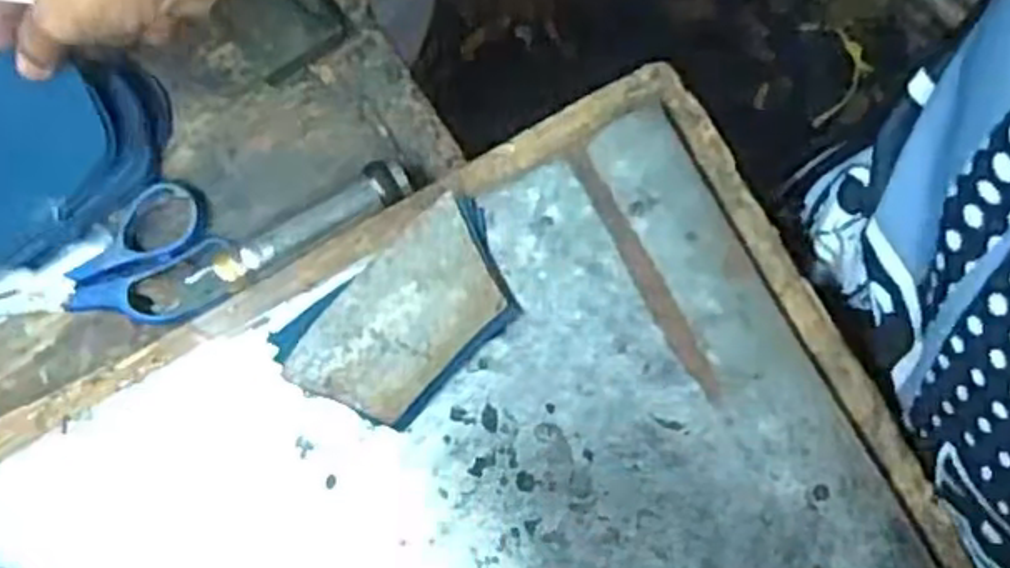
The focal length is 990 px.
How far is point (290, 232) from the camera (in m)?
0.500
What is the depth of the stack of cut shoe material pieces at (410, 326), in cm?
48.1
